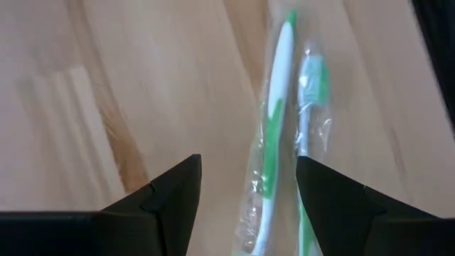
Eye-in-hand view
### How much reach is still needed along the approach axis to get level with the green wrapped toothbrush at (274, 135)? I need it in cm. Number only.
5

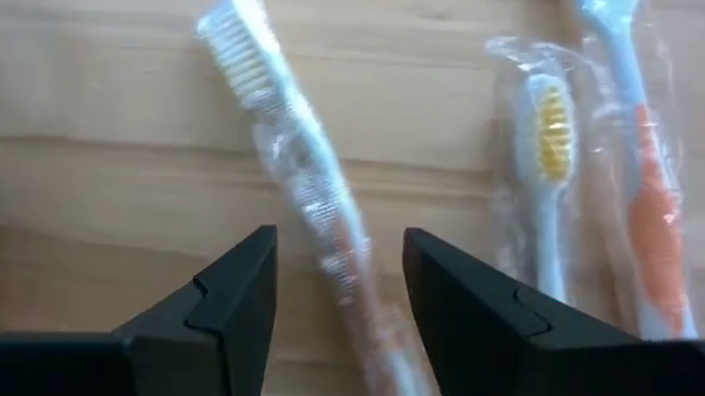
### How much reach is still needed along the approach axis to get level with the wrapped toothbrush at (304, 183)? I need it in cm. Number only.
1

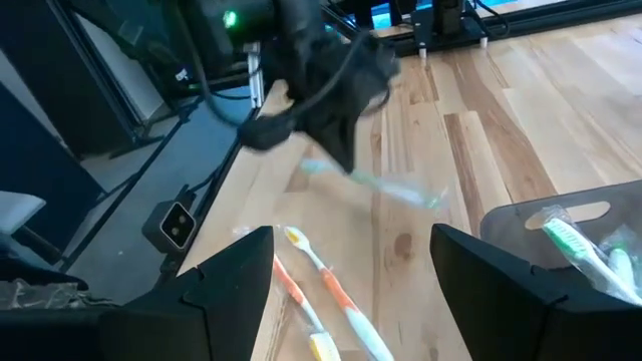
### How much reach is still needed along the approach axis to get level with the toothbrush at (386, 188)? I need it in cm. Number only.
26

